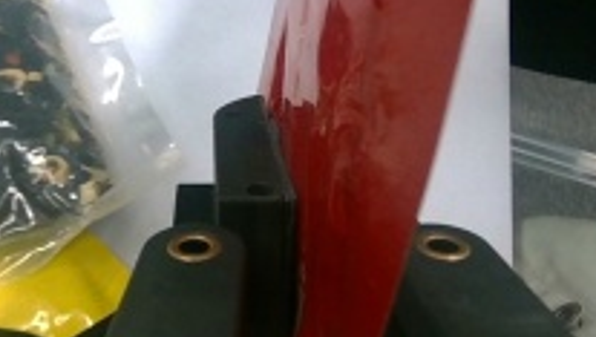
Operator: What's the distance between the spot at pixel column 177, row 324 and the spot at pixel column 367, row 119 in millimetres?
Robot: 29
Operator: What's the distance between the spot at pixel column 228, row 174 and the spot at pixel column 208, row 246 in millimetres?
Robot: 18
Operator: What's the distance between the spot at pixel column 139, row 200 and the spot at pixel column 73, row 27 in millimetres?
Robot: 101
